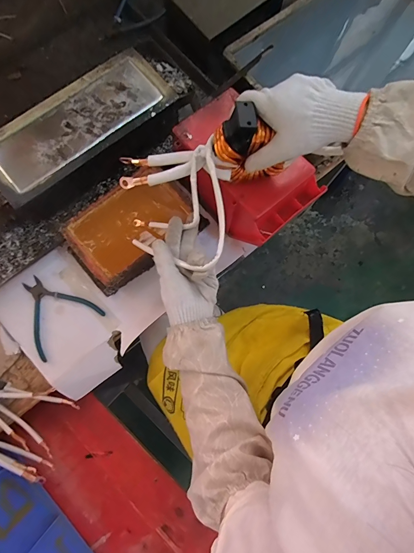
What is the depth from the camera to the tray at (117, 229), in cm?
56.0
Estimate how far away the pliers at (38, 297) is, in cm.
55.9
